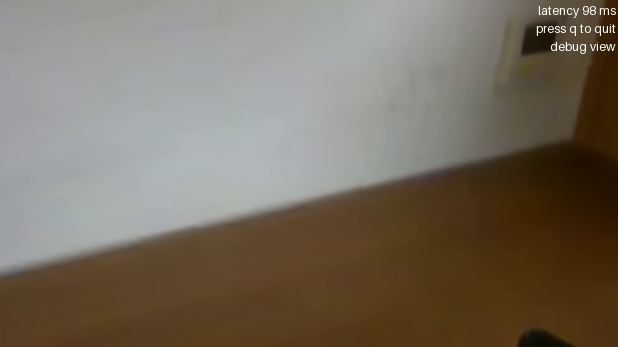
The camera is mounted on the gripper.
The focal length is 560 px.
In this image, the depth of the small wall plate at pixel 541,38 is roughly 39.3 in.
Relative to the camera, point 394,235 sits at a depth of 32.4 in.
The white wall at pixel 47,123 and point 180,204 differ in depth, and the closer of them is the white wall at pixel 47,123.
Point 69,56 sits 24.4 in from the camera.
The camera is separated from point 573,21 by 40.5 in.
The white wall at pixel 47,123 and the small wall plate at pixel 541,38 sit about 32.0 in from each other.
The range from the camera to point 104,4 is 24.2 in.
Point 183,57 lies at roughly 27.2 in from the camera.
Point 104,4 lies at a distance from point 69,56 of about 2.8 in.
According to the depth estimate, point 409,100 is 36.0 in from the camera.
